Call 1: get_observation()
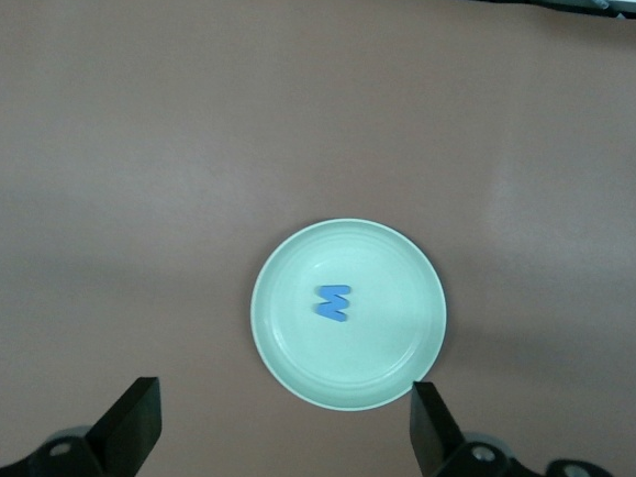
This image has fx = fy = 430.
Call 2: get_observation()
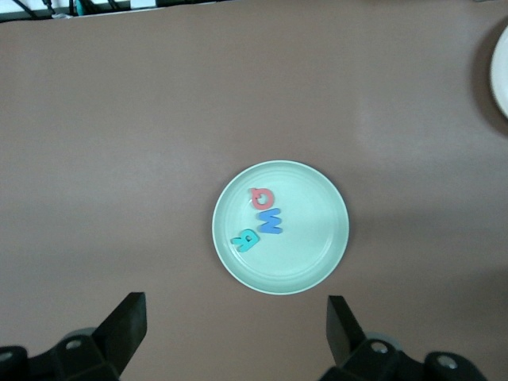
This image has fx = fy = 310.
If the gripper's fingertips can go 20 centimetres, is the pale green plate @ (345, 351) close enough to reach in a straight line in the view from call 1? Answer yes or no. No.
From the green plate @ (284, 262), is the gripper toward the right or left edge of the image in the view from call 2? left
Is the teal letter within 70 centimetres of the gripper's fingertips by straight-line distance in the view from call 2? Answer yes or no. Yes.
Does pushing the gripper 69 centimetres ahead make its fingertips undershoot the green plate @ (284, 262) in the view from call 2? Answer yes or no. No.
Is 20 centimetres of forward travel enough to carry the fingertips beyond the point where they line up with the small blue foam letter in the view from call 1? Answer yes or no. No.
